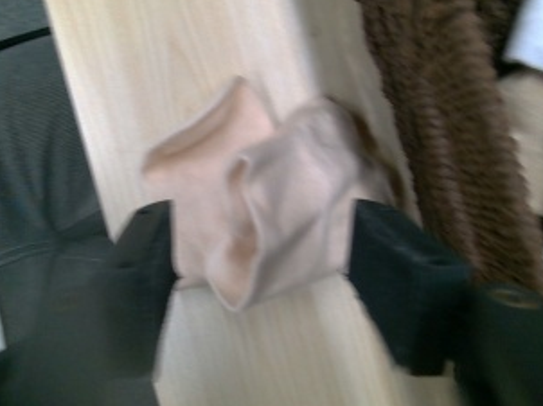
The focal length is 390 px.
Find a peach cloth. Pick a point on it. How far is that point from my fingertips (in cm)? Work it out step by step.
Where the fingertips would meet: at (258, 229), depth ≈ 11.2 cm
Peach cloth: at (261, 184), depth ≈ 15.9 cm
Ahead = object depth - fingertip depth = 15.9 - 11.2 = 4.7 cm
Right of the fingertips ≈ 0.5 cm
Down from the fingertips ≈ -1.5 cm
Distance = √(ahead² + right² + down²) = √(4.7² + 0.5² + (-1.5)²) = 5.0 cm
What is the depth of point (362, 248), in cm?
9.1
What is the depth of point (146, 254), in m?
0.07
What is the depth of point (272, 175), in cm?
16.2
